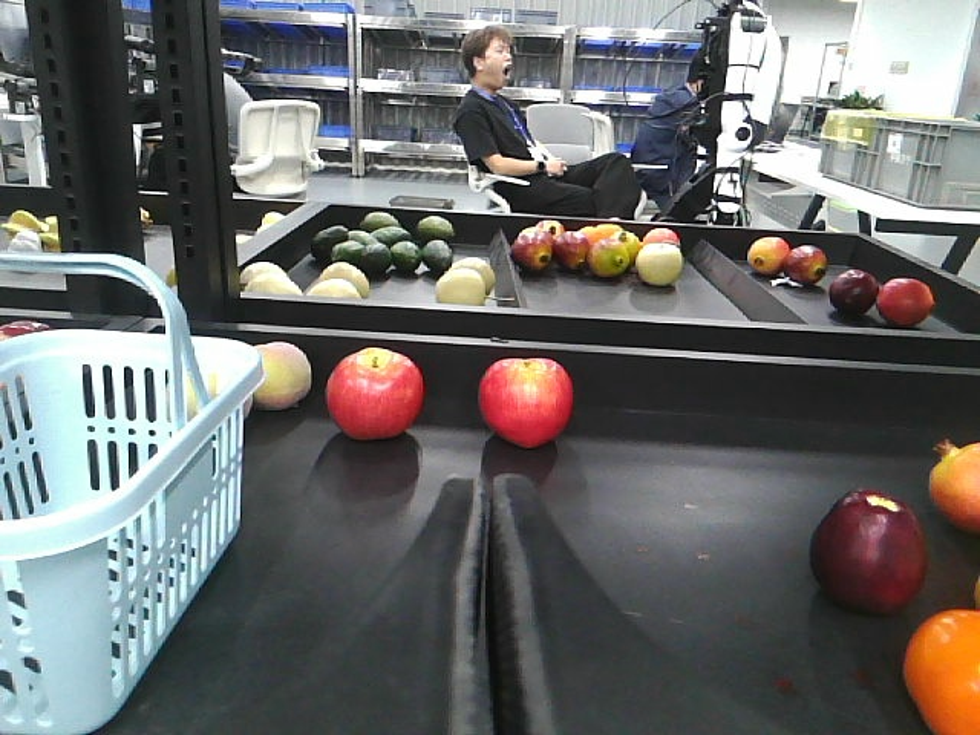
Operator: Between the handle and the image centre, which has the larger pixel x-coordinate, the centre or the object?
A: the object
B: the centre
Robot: B
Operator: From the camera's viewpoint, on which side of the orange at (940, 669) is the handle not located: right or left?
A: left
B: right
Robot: B
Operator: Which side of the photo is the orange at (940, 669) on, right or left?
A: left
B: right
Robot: B
